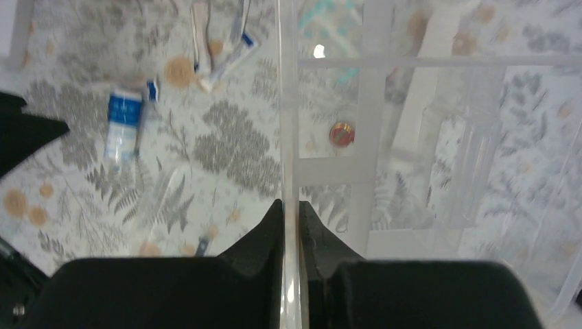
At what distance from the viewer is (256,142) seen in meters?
0.350

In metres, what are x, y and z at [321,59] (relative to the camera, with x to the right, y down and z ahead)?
(0.031, -0.121, 0.331)

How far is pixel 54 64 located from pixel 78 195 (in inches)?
7.02

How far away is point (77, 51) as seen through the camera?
1.266ft

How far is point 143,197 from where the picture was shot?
0.378m

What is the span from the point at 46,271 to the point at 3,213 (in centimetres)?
10.5

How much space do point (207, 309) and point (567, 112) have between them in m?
0.394

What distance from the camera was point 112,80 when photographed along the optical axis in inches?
14.89

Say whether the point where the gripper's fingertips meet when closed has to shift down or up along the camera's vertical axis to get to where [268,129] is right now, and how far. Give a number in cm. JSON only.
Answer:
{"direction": "up", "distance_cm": 6.2}

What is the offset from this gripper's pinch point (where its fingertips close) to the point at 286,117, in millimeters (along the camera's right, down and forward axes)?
(-4, -52, 51)

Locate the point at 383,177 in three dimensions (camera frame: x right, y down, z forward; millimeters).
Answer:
(99, 10, 325)

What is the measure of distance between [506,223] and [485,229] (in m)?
0.021

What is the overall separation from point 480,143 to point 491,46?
10.1 centimetres

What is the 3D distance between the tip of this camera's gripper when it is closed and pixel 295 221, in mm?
37

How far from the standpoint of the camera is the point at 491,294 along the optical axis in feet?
0.101

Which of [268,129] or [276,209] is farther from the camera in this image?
[268,129]

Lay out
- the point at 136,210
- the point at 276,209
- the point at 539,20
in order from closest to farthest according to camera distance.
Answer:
the point at 276,209, the point at 539,20, the point at 136,210

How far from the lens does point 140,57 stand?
1.217 ft

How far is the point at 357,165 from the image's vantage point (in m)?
0.202

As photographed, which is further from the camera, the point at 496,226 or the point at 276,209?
the point at 496,226

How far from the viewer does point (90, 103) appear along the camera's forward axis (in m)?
0.386

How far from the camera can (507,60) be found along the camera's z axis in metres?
0.302

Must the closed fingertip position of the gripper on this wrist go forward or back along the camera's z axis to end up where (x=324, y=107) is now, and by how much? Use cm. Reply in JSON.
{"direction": "forward", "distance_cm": 18.4}

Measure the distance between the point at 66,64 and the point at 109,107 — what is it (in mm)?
118

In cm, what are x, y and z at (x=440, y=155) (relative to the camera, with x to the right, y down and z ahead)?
(15.6, -1.3, 31.6)

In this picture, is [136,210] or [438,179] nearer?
[438,179]

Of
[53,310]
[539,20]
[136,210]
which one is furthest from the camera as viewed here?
[136,210]
